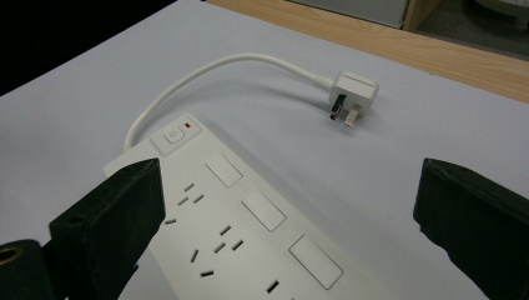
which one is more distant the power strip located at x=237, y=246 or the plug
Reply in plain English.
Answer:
The plug is deeper.
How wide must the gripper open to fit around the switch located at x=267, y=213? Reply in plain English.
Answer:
I'd say 13 mm.
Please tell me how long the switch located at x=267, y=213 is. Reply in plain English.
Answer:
I'd guess 28 mm.
